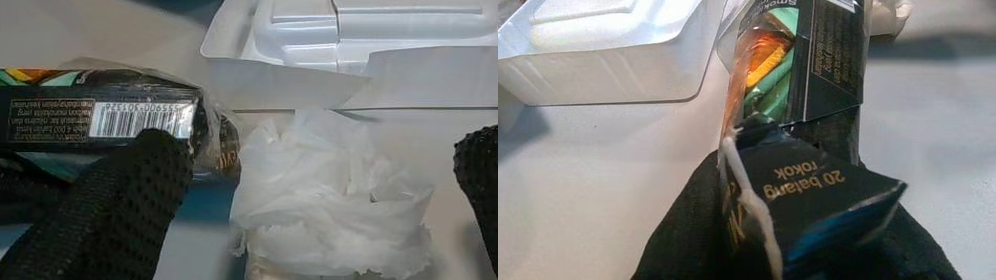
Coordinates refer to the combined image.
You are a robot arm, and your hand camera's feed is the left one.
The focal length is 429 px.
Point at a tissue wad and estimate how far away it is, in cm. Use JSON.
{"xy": [326, 227], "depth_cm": 10.6}
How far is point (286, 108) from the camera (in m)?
0.180
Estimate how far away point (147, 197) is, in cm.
7.8
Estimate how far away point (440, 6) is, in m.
0.174
